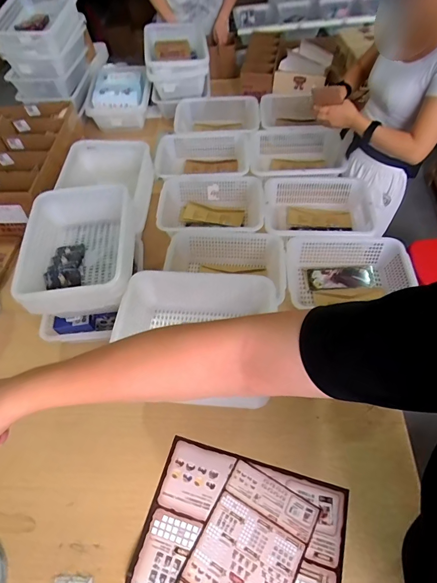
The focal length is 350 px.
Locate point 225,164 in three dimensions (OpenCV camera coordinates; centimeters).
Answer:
(2.8, -52.9, 147.6)

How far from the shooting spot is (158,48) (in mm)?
1648

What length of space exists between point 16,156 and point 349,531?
1.539 meters

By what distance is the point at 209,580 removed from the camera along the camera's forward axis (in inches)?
28.68

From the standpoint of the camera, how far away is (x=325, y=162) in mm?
1497

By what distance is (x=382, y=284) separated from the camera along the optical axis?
110.6 cm

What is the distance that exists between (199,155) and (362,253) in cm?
79.4

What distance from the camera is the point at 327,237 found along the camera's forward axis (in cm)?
111.3

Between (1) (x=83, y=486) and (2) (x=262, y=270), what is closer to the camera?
(1) (x=83, y=486)

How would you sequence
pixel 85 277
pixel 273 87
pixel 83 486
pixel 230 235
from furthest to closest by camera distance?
pixel 273 87
pixel 230 235
pixel 85 277
pixel 83 486

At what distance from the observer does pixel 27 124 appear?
56.95 inches

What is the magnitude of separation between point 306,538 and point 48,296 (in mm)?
793

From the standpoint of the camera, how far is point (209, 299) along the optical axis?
896mm

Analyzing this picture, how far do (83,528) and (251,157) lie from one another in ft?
4.534

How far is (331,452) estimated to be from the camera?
0.860 meters

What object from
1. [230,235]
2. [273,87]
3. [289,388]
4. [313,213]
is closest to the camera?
[289,388]

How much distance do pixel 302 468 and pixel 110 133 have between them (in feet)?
5.501

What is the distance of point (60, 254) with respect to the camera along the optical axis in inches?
39.61

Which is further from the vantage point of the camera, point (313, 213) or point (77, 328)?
point (313, 213)

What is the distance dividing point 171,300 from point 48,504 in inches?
21.91

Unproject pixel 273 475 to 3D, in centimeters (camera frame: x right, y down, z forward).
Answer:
(13.1, 43.4, 83.4)

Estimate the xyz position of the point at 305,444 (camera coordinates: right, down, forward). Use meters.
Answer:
(0.215, 0.376, 0.871)
